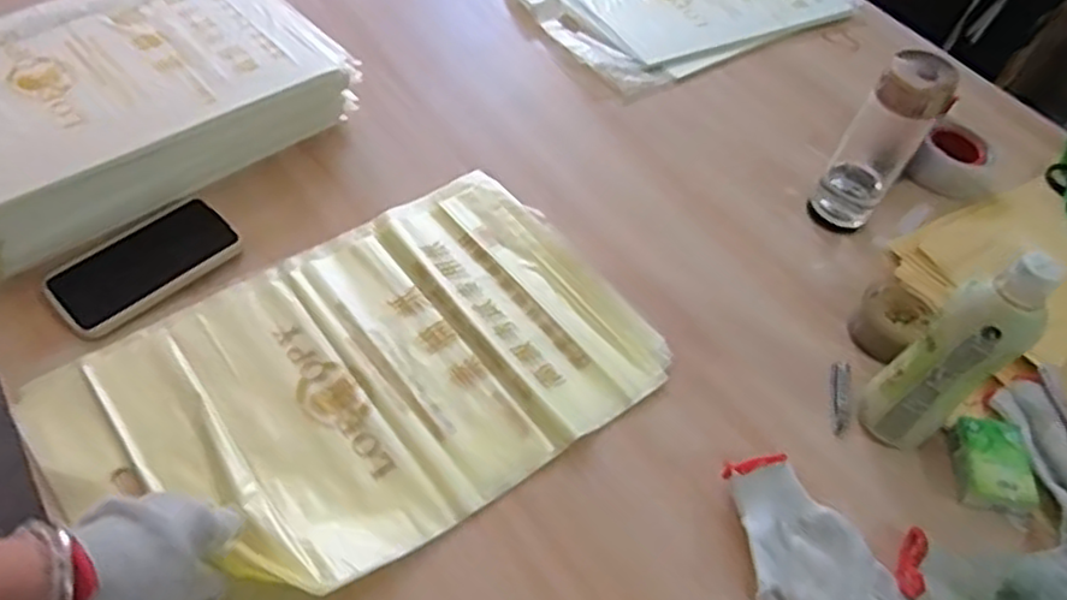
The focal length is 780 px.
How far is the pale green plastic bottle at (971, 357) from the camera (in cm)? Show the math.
Edge pixels: (867, 432), (1060, 263)
True size: about 20.3 cm
Size in the image = sqrt((1060 - 867)^2 + (432 - 263)^2) = 257 px
Depth = focal length * true size / size in the image = 780 * 20.3 / 257 = 61.6 cm
